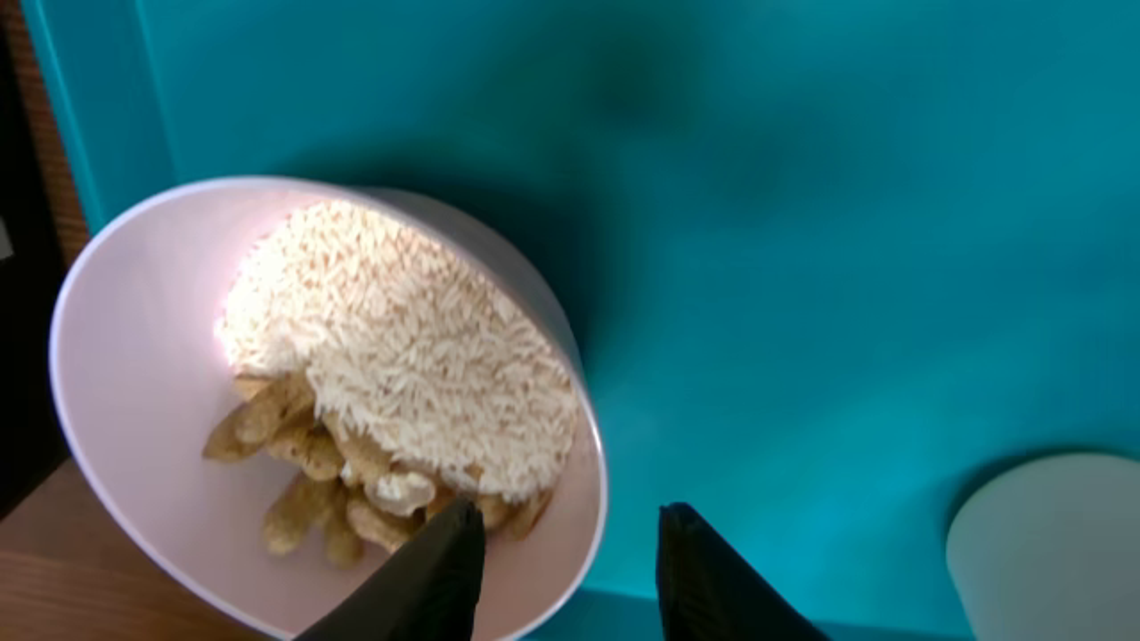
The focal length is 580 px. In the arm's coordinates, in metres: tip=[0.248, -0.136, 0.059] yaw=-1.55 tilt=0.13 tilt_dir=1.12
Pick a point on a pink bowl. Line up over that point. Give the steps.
Pink bowl: pixel (139, 373)
Spot straight below the gripper: (597, 358)
Error right in the picture ≈ -0.105 m
Error up in the picture ≈ 0.005 m (as if seen from straight overhead; perspective puts the point's pixel below the landing spot)
Picture right, in the arm's axes = (cos(yaw), sin(yaw)) = (cos(-1.55), sin(-1.55)) = (0.021, -1.000)
Picture up, in the arm's axes = (-sin(yaw), cos(yaw)) = (1.000, 0.021)
Move = error right · picture right + error up · picture up = -0.105 · (0.021, -1.000) + 0.005 · (1.000, 0.021) = (0.003, 0.105) m
New position = tip + move = (0.248, -0.136) + (0.003, 0.105) = (0.251, -0.031) m
Distance to move = √(0.003² + 0.105²) = 0.105 m
Lined up before the move (within 0.02 m)? 0.105 ≥ 0.02, so no
